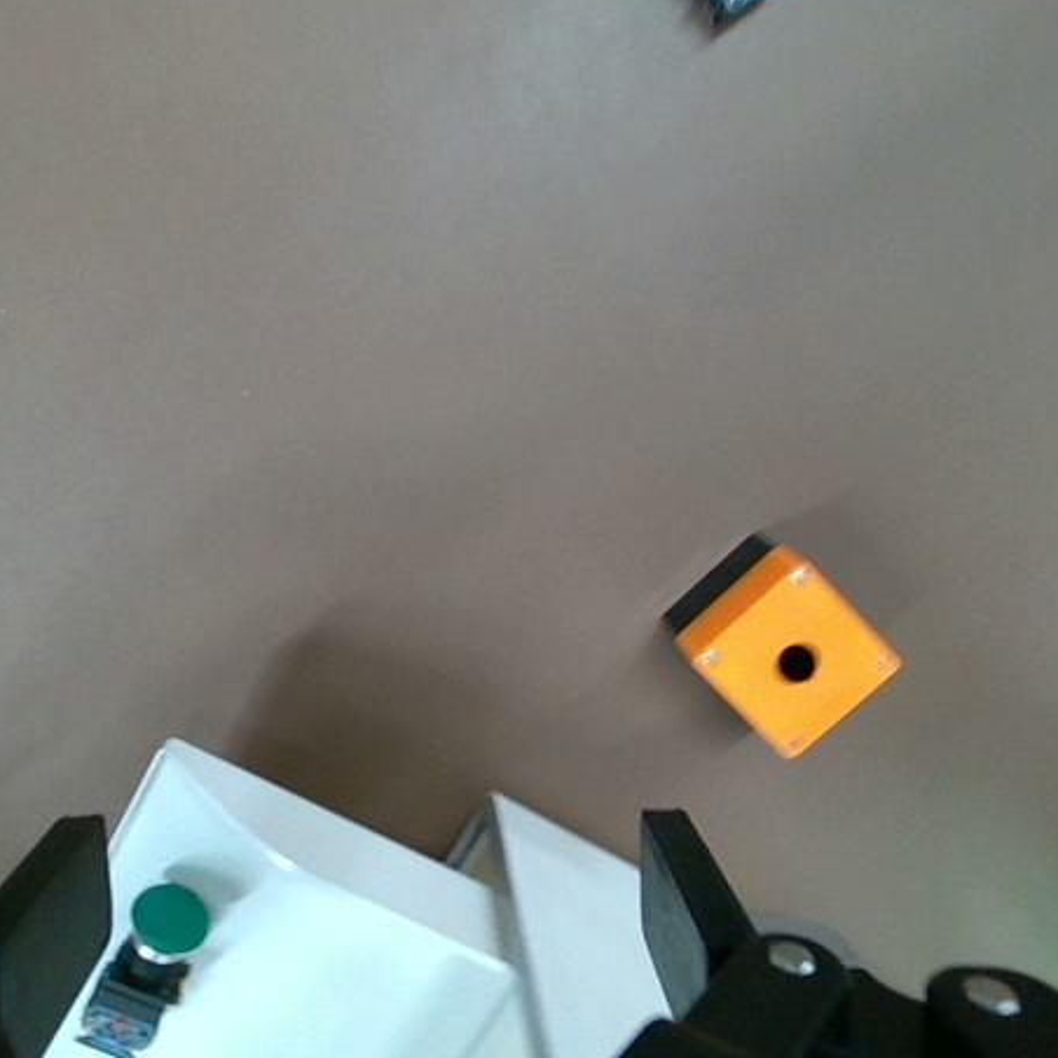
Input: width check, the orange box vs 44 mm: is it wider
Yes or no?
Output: yes
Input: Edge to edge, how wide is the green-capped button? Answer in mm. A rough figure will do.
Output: 35 mm
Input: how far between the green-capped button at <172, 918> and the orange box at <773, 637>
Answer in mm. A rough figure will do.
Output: 316 mm
